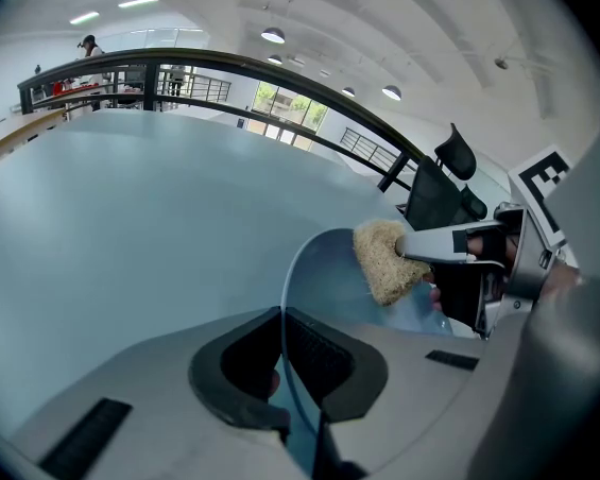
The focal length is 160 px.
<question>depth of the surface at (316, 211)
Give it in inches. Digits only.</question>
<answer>10.6</answer>
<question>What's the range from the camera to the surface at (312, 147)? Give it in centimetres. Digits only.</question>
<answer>529.4</answer>
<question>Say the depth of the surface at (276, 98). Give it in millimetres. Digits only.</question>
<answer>4564</answer>
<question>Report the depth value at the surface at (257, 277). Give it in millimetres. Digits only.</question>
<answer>142</answer>
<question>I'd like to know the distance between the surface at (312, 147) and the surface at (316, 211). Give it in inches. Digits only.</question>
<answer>238.4</answer>
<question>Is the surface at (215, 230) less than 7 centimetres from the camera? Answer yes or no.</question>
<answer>no</answer>
